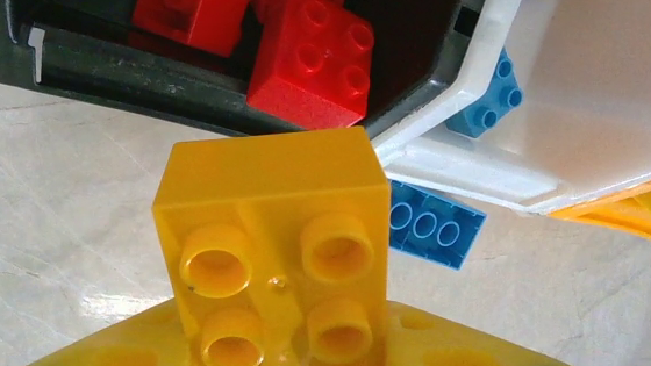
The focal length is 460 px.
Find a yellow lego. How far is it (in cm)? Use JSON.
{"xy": [273, 221], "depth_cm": 6.5}
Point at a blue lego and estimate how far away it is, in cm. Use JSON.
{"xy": [436, 229], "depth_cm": 21.9}
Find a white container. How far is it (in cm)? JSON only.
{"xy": [586, 138], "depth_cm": 21.0}
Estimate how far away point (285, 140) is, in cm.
7.7
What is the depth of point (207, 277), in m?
0.07
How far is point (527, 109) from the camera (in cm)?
24.2
